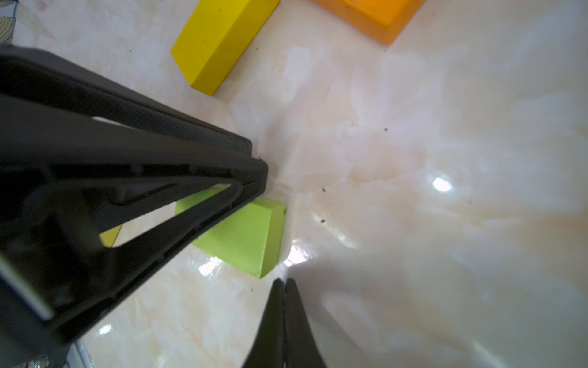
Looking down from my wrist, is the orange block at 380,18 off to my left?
No

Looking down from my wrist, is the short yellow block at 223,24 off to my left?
Yes

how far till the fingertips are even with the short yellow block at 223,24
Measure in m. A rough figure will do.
0.06 m more.

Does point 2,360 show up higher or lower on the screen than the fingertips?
In the image, point 2,360 appears lower than the fingertips.

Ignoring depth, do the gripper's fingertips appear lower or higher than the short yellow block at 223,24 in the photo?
In the photo, the gripper's fingertips appear lower than the short yellow block at 223,24.

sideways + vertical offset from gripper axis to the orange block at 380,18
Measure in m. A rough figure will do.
Shift 0.03 m right and 0.10 m up.

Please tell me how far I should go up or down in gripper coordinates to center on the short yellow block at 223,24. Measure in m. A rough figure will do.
You'd move 0.11 m up.

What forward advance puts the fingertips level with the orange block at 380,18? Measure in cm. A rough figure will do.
Roughly 2 cm.

